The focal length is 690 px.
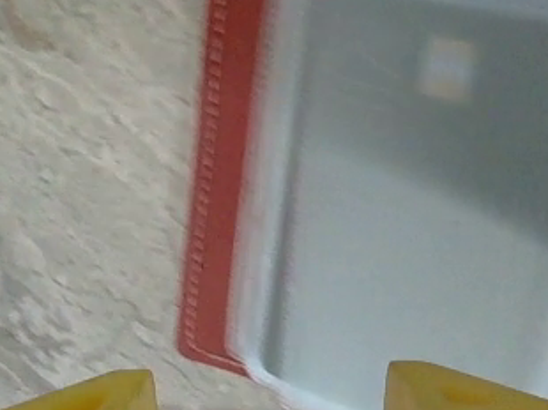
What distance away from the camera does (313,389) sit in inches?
6.08

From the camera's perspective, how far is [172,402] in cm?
19.1

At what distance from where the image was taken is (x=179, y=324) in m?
0.173

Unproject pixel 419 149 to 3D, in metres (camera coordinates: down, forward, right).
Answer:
(-0.010, 0.125, 0.026)

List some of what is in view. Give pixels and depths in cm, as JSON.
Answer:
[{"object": "whitish-grey credit card", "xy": [439, 191], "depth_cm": 12.6}]

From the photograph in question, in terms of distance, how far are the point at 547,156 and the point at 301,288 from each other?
57 mm

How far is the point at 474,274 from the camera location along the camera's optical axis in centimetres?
12.8

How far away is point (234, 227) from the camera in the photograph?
154mm

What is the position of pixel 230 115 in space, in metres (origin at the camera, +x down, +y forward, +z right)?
(-0.019, 0.146, -0.009)

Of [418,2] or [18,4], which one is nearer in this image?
[418,2]

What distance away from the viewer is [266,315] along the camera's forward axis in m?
0.158

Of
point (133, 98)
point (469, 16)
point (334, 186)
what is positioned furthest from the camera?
point (133, 98)

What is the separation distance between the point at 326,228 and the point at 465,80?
4.1 cm

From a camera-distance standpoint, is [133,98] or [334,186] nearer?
[334,186]

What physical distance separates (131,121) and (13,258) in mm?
65

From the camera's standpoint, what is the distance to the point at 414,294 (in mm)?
135

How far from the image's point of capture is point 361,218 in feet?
0.443

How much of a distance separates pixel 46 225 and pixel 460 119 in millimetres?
121
